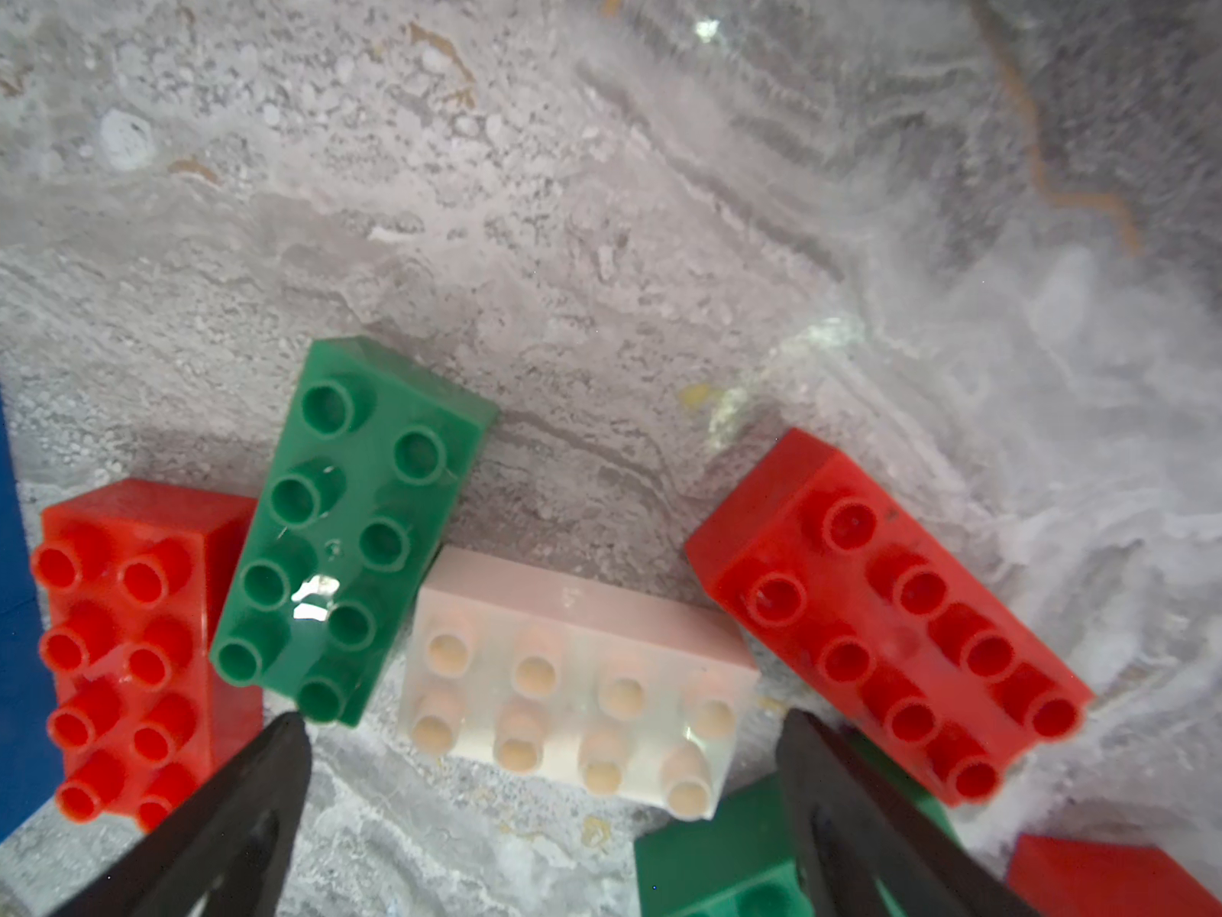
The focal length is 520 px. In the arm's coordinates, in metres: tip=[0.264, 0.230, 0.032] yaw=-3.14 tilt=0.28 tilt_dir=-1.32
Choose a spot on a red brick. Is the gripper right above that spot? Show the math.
Red brick: at (137, 633)
Spot straight below the gripper: (542, 742)
Offset right in the picture ≈ -0.079 m
Offset up in the picture ≈ 0.016 m
Picture right, in the arm's axes = (cos(yaw), sin(yaw)) = (cos(-3.14), sin(-3.14)) = (-1.000, -0.002)
Picture up, in the arm's axes = (-sin(yaw), cos(yaw)) = (0.002, -1.000)
Move = offset right × picture right + offset up × picture up = -0.079 × (-1.000, -0.002) + 0.016 × (0.002, -1.000) = (0.079, -0.016) m
New position = tip + move = (0.264, 0.230) + (0.079, -0.016) = (0.343, 0.214) m
Length of the move = √(0.079² + (-0.016)²) = 0.081 m
Lined up (within 0.02 m)? 0.081 ≥ 0.02, so no
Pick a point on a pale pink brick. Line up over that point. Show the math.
Pale pink brick: at (577, 675)
Spot straight below the gripper: (542, 742)
Offset right in the picture ≈ 0.006 m
Offset up in the picture ≈ 0.012 m
Picture right, in the arm's axes = (cos(yaw), sin(yaw)) = (cos(-3.14), sin(-3.14)) = (-1.000, -0.002)
Picture up, in the arm's axes = (-sin(yaw), cos(yaw)) = (0.002, -1.000)
Move = offset right × picture right + offset up × picture up = 0.006 × (-1.000, -0.002) + 0.012 × (0.002, -1.000) = (-0.006, -0.012) m
New position = tip + move = (0.264, 0.230) + (-0.006, -0.012) = (0.258, 0.218) m
Length of the move = √((-0.006)² + (-0.012)²) = 0.013 m
Lined up already (within 0.02 m)? 0.013 < 0.02, so yes
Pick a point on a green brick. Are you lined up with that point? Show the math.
Green brick: at (353, 526)
Spot straight below the gripper: (542, 742)
Offset right in the picture ≈ -0.034 m
Offset up in the picture ≈ 0.038 m
Picture right, in the arm's axes = (cos(yaw), sin(yaw)) = (cos(-3.14), sin(-3.14)) = (-1.000, -0.002)
Picture up, in the arm's axes = (-sin(yaw), cos(yaw)) = (0.002, -1.000)
Move = offset right × picture right + offset up × picture up = -0.034 × (-1.000, -0.002) + 0.038 × (0.002, -1.000) = (0.034, -0.038) m
New position = tip + move = (0.264, 0.230) + (0.034, -0.038) = (0.298, 0.192) m
Length of the move = √(0.034² + (-0.038)²) = 0.051 m
Lined up (within 0.02 m)? 0.051 ≥ 0.02, so no
